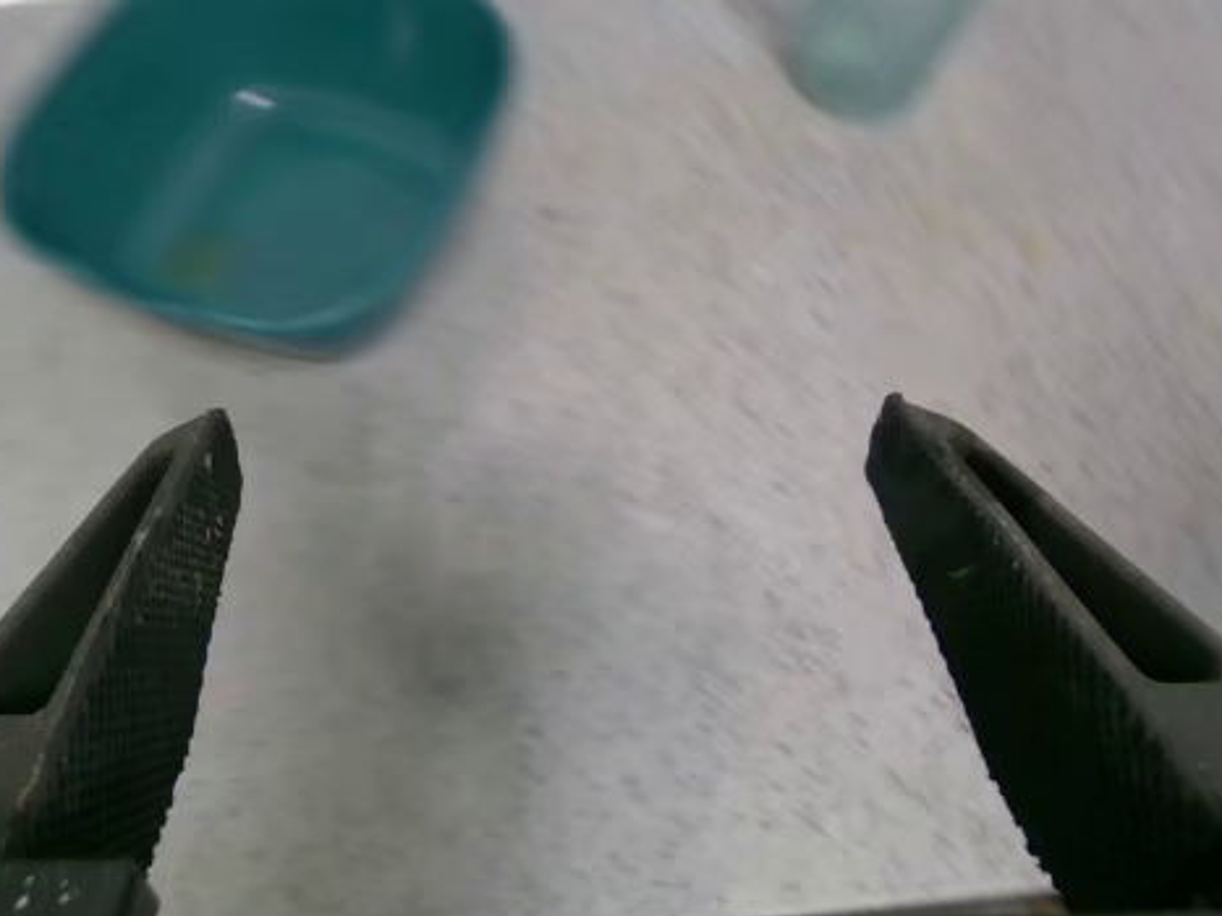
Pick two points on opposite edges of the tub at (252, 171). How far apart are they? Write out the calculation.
Physical size ≈ 22.2 cm
Edge pixels: (1, 176), (469, 176)
Size in pixels = 469 - 1 = 468 px
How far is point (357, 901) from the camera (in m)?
0.323
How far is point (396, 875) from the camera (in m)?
0.325
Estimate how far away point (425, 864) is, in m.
0.326
